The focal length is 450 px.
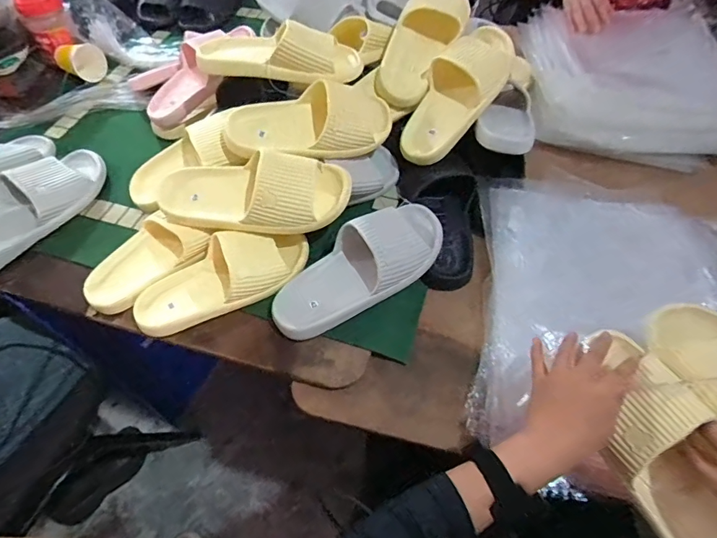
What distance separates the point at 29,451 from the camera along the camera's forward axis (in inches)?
28.40

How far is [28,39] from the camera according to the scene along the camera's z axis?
90.1 centimetres

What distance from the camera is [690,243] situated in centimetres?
62.6

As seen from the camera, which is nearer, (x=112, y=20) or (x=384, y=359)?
(x=384, y=359)

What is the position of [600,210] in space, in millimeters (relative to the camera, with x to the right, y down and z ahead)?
(364, -88, 672)

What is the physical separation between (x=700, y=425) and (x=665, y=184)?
445 mm

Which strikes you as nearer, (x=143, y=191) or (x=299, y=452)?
(x=143, y=191)

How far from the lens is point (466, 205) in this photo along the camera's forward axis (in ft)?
2.218

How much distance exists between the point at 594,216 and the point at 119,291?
0.692 metres

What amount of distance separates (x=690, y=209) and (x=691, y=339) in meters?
0.311

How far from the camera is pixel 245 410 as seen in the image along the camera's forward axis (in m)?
1.139

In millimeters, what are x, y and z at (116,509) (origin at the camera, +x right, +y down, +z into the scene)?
(-568, 565, 1051)

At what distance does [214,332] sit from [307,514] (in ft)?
2.206

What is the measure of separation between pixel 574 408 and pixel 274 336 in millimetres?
365

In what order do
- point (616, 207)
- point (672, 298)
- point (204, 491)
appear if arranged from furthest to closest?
1. point (204, 491)
2. point (616, 207)
3. point (672, 298)

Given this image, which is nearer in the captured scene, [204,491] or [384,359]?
[384,359]

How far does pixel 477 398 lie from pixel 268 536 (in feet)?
2.444

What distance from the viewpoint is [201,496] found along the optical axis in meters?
1.055

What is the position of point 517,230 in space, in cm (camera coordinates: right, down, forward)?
(23.0, -5.5, 64.7)

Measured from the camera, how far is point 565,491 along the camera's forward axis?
504 millimetres

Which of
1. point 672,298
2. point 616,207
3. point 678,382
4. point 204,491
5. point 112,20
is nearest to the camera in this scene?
point 678,382

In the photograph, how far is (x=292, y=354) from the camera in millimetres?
589

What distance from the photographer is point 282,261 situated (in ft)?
2.054
